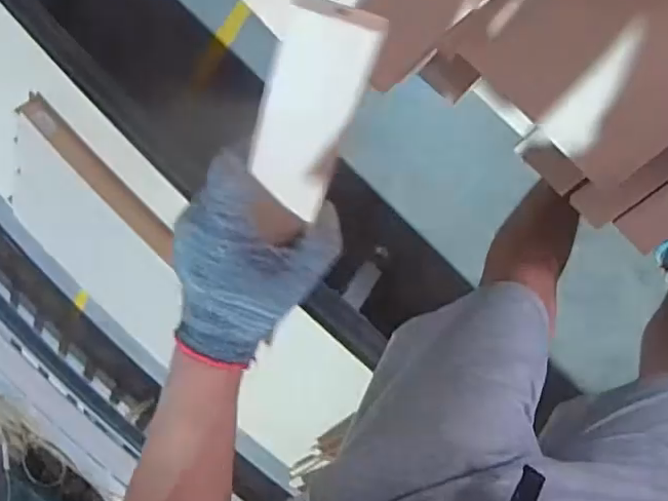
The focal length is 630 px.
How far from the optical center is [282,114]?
35.3cm

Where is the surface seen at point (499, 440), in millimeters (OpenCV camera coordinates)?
(161, 191, 595)

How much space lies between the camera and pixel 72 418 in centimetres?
232.8

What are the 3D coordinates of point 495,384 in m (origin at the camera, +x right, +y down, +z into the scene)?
(0.165, 0.140, 0.627)

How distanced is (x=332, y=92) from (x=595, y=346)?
3.983ft

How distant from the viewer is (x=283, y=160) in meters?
0.38

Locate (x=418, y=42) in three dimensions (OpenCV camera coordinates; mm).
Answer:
(65, -165, 478)

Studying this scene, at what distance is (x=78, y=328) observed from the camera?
2.46 meters

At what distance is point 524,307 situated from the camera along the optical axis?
0.73 meters

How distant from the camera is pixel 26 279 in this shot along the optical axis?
2543mm

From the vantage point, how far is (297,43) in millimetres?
322

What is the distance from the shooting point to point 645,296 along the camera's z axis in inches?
48.63

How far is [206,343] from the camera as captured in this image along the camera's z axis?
1.390 ft
